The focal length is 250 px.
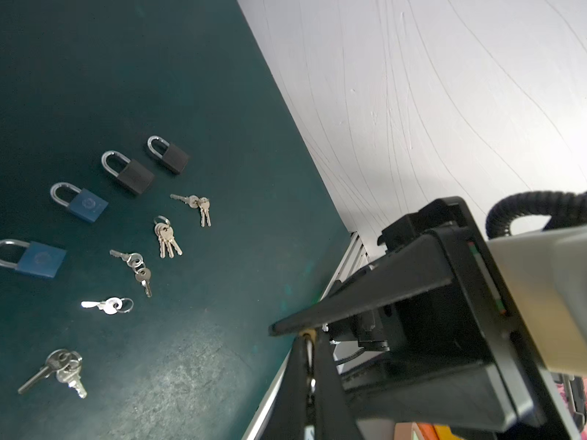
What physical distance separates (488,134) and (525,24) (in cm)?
18.4

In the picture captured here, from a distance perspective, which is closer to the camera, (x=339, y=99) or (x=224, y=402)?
(x=224, y=402)

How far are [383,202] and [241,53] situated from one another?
0.49m

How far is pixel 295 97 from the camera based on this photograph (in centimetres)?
67.5

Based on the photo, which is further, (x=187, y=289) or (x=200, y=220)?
(x=200, y=220)

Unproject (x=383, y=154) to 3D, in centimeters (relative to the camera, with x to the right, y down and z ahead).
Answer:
(23.5, -15.9, 62.2)

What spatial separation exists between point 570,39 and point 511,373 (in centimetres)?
62.1

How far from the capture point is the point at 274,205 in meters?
0.49

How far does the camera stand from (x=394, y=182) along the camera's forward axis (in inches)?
25.06

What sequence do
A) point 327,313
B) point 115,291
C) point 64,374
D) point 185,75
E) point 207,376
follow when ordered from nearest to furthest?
1. point 327,313
2. point 64,374
3. point 115,291
4. point 207,376
5. point 185,75

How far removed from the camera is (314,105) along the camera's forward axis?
2.156ft

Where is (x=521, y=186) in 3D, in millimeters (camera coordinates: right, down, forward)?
(502, -69, 512)

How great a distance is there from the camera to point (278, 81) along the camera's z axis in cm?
67.9

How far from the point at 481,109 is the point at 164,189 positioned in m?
0.62

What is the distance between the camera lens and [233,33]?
537 mm

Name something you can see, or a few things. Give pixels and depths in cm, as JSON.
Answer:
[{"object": "mat", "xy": [207, 114], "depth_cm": 41.7}]

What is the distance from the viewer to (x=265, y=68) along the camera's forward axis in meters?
0.60

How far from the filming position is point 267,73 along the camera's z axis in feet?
1.96
